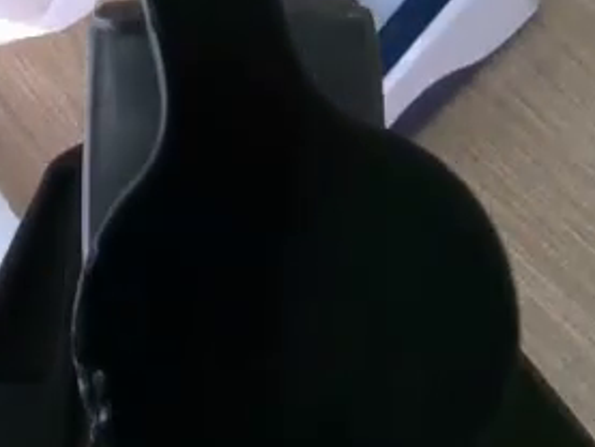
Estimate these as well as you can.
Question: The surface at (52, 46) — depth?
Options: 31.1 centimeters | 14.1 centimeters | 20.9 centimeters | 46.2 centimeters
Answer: 31.1 centimeters

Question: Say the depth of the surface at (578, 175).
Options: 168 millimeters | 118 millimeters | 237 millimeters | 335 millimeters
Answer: 237 millimeters

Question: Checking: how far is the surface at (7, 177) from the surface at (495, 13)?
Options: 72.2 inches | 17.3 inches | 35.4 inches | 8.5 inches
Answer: 8.5 inches

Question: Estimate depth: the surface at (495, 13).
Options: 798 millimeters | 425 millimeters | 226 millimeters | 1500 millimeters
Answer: 226 millimeters

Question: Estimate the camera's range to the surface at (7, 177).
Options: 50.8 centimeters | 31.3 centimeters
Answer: 31.3 centimeters

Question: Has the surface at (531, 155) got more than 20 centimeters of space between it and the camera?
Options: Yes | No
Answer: Yes

